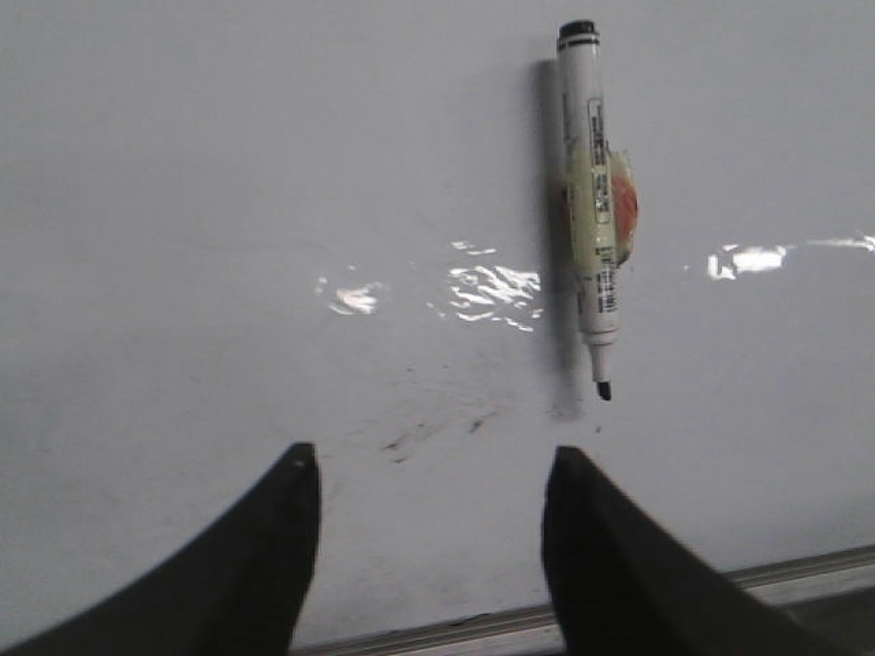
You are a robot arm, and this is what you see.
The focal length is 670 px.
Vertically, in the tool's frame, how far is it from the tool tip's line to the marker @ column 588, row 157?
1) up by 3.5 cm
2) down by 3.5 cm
1) up by 3.5 cm
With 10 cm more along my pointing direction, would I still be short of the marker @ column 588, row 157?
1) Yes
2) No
1) Yes
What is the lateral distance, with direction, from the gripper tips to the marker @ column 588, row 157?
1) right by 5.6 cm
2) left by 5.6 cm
1) right by 5.6 cm
